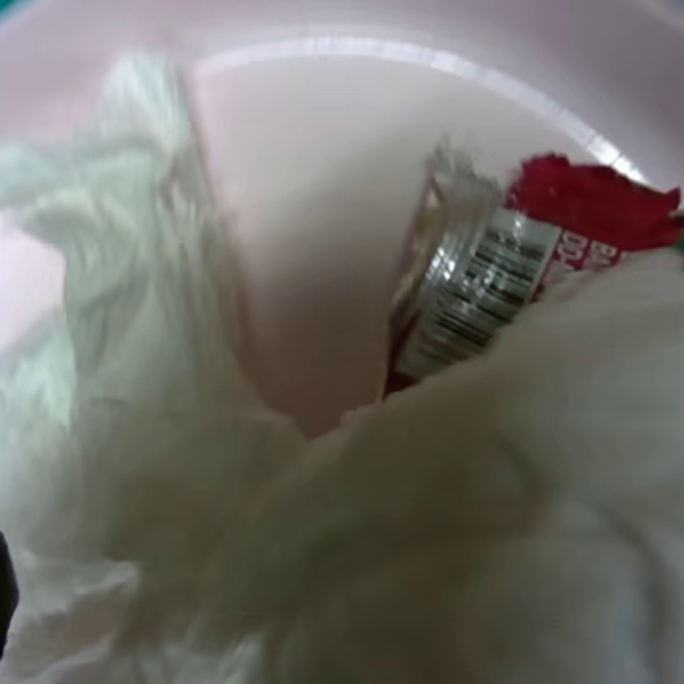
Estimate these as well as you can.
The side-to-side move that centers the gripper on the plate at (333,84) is 0.005 m right.
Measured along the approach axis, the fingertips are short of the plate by 0.046 m.
